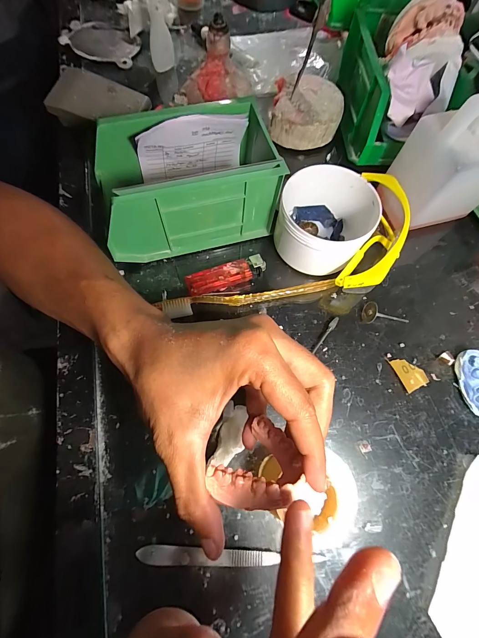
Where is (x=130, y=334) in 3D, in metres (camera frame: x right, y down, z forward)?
(-0.068, 0.010, 0.182)

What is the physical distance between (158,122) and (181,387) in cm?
24.0

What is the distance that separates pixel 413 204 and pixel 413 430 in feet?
0.74

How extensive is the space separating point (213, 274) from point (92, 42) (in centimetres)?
42.5

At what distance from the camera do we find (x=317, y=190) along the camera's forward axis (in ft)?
1.02

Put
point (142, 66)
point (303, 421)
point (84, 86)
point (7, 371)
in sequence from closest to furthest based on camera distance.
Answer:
point (303, 421) < point (7, 371) < point (84, 86) < point (142, 66)

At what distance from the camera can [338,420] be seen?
26.0 cm

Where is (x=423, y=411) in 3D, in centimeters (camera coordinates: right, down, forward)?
(16.9, 8.5, 26.8)

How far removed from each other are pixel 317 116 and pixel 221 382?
343 mm

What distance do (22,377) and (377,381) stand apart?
33.0 centimetres

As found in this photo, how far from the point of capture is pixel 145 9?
41.1 centimetres

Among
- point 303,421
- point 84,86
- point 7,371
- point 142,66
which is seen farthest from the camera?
point 142,66

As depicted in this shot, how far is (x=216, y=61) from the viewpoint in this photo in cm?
30.2

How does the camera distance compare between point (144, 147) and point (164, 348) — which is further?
point (144, 147)

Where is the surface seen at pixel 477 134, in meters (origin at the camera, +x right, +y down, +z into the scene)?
(0.208, -0.161, 0.255)

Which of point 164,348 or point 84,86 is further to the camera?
point 84,86

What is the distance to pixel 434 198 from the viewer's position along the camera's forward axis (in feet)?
0.93

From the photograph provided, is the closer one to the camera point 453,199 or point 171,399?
point 171,399

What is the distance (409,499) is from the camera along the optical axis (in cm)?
24.1

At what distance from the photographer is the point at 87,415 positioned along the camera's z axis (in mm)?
254

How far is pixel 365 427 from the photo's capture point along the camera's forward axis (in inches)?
10.22

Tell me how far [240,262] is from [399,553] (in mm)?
278

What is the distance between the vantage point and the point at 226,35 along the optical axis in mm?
290
